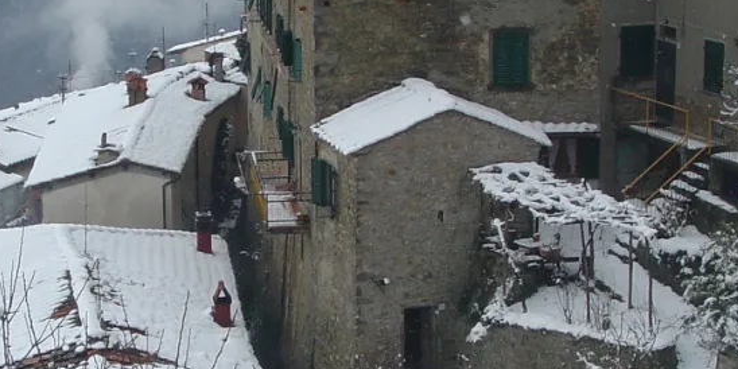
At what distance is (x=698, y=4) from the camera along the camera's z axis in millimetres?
33064

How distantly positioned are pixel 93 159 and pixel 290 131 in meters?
8.30

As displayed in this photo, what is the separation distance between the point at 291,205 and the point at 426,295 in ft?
15.8

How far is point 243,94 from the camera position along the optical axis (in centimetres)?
4887

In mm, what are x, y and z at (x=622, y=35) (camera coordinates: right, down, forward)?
(5039, -2967, 34197)

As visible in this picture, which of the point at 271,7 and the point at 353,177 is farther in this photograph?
the point at 271,7

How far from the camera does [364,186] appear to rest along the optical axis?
30.1 meters

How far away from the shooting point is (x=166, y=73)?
5505 cm

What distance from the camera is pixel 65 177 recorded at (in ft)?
133

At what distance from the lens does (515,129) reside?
30.4 m

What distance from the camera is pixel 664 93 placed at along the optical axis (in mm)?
34498

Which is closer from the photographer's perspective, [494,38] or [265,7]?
[494,38]

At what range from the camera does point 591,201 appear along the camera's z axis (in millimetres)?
28748

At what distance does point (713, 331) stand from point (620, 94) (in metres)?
7.64

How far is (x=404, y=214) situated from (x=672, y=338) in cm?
523

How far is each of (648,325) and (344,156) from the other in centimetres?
613

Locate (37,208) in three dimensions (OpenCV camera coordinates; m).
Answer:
(-8.38, 0.60, 42.37)

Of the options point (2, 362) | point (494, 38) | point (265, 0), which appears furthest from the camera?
point (265, 0)

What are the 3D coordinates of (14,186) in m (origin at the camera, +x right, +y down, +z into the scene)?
(-11.23, 0.07, 53.05)

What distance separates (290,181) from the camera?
35386mm

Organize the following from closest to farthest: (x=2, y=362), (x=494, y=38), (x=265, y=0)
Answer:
1. (x=2, y=362)
2. (x=494, y=38)
3. (x=265, y=0)

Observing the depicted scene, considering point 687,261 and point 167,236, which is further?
point 167,236

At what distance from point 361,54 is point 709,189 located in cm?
689
